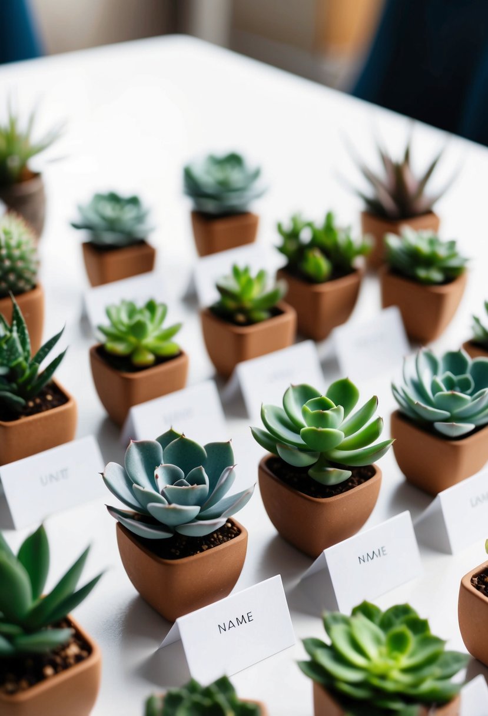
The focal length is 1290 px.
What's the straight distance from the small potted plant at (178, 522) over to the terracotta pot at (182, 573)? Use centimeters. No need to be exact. about 3 centimeters
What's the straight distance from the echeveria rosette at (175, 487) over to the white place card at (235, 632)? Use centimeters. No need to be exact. about 10 centimeters
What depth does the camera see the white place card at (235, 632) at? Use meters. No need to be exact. about 0.76 meters
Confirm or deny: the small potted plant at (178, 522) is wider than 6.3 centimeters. yep
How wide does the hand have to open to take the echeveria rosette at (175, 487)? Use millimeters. about 86 millimeters
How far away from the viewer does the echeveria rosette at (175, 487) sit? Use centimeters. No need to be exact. about 75 centimeters
